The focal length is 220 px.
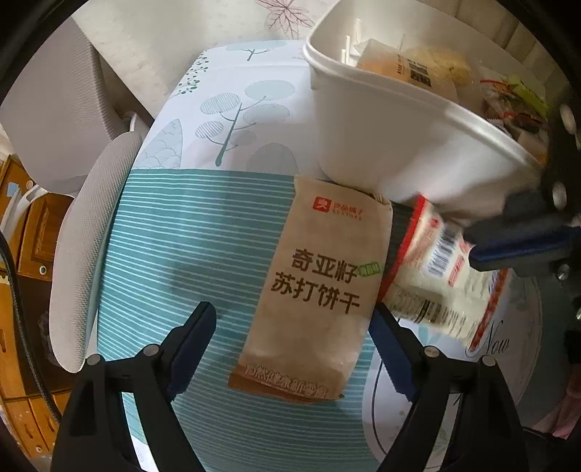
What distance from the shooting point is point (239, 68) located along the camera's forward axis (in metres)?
0.160

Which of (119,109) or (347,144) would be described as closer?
(347,144)

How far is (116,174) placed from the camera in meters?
0.136

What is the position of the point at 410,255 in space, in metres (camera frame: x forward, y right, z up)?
(0.104, 0.063, -0.005)

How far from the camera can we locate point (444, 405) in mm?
42

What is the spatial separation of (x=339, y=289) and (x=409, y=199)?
0.064m

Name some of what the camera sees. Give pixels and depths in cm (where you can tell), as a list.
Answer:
- brown soda-cracker packet [320,290]: 10.8 cm
- worktop [174,232]: 12.3 cm
- white bin [381,145]

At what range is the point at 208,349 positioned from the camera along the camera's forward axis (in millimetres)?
107

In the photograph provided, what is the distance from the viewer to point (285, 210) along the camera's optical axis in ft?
0.401

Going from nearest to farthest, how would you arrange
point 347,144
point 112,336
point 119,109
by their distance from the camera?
point 347,144
point 112,336
point 119,109

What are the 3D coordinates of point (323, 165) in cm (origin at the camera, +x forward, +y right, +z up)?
(11.6, 1.9, 4.5)

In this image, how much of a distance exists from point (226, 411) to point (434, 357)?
0.359ft

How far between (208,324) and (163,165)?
0.117 meters

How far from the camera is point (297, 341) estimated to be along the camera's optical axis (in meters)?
0.103

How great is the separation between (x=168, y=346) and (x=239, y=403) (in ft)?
0.193

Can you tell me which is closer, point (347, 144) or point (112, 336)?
point (347, 144)

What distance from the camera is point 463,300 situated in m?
0.097

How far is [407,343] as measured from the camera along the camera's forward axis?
0.244 ft
